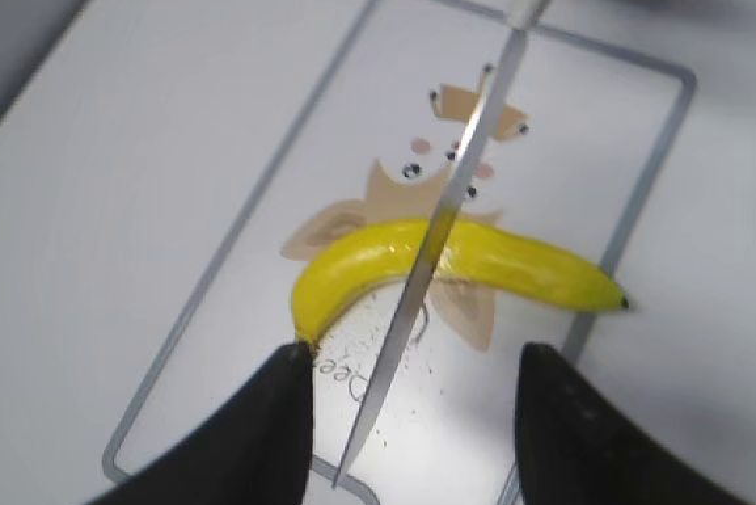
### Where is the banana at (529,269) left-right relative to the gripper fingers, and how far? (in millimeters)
67 millimeters to the right, more or less.

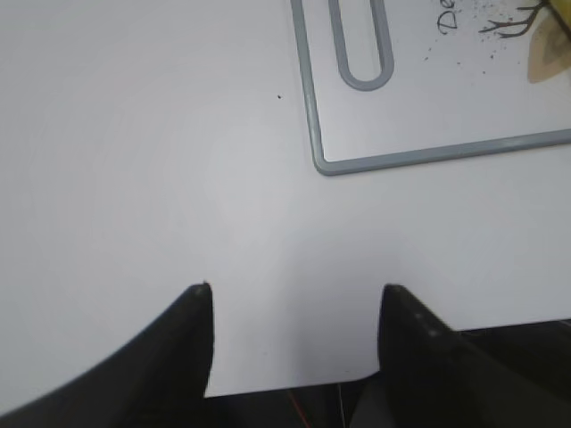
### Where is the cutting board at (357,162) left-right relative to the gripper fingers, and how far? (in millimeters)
47 millimeters to the right, more or less.

